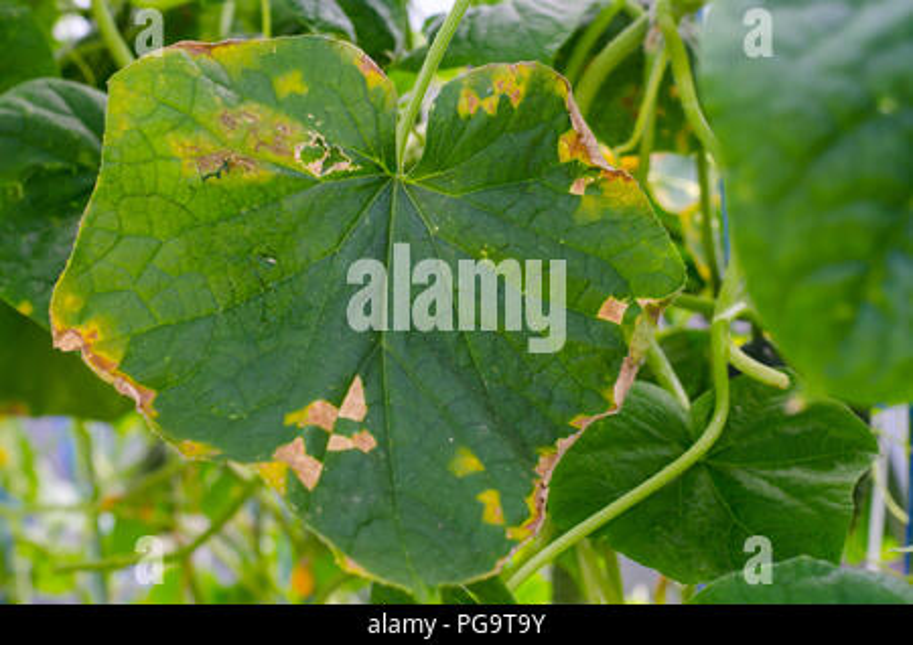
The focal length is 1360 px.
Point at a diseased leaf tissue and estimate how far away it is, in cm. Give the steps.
Position in the image: (283, 323)
Endpoints: (106, 159), (605, 408)
Size in the image = √((605 - 106)² + (408 - 159)²) = 558 px
True size ≈ 14.4 cm
Depth = focal length · true size / size in the image = 1360 · 14.4 / 558 = 35.1 cm
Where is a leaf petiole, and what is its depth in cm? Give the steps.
Position in the image: (678, 465)
Endpoints: (516, 587), (739, 274)
Size in the image = √((739 - 516)² + (587 - 274)²) = 384 px
True size ≈ 11.3 cm
Depth = focal length · true size / size in the image = 1360 · 11.3 / 384 = 40.0 cm
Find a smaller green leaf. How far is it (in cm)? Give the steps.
Position in the image: (723, 487)
Endpoints: (552, 487), (869, 463)
Size in the image = √((869 - 552)² + (487 - 463)²) = 318 px
True size ≈ 9.7 cm
Depth = focal length · true size / size in the image = 1360 · 9.7 / 318 = 41.5 cm
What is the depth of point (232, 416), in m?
0.339
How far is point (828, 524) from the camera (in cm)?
40.2
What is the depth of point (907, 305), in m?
0.254
